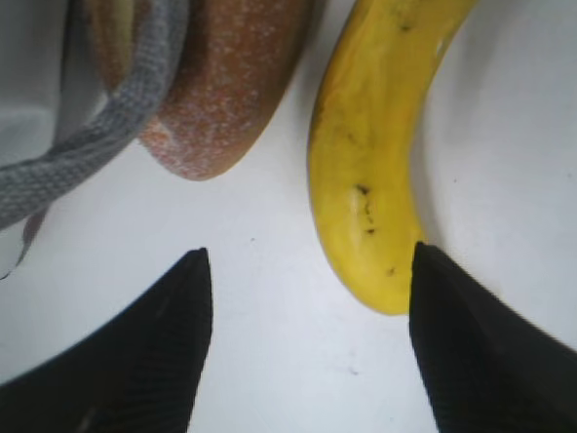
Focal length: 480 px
I'm trying to aim at the bread @ (243, 61) — tell me the sideways and up/down shift.

1.9 centimeters left; 4.6 centimeters up

What distance is the bread @ (243, 61) from the camera at?

About 14.5 centimeters

